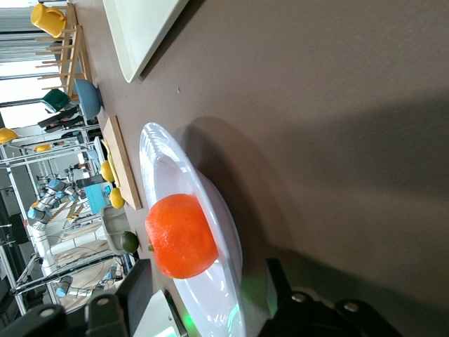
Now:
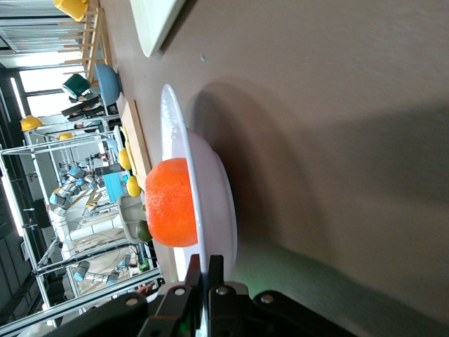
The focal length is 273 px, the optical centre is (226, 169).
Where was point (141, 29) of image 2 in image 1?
[121, 56]
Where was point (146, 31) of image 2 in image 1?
[127, 59]
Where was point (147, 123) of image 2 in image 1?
[129, 138]
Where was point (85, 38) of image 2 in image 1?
[63, 54]
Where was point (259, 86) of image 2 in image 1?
[225, 121]
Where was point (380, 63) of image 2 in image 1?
[305, 118]
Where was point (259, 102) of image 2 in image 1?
[227, 133]
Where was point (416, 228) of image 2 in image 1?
[337, 236]
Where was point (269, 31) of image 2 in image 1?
[231, 80]
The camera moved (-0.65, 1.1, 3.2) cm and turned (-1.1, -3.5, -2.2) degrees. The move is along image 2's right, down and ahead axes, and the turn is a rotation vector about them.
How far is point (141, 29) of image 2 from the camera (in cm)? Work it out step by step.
Match in image 1: (121, 56)
Lens distortion: small
Without the rotation = (121, 56) rotated by (1.1, 3.5, 2.2) degrees = (143, 49)
Parallax in y = 49 - 29 = 20 px
Pixels from centre = 49 - 169 = -120 px
Depth = (focal length * move down - pixels from centre * move ahead) / parallax = (273 * 1.1 - (-120) * 3.2) / 20 = (300.3 - (-384)) / 20 = 684.3 / 20 = 34.2 cm
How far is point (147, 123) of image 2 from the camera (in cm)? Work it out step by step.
Match in image 1: (129, 138)
Lens distortion: small
Without the rotation = (129, 138) rotated by (1.1, 3.5, 2.2) degrees = (149, 130)
Parallax in y = 130 - 123 = 7 px, too small to triangulate
Depth by eye ≈ 54.5 cm
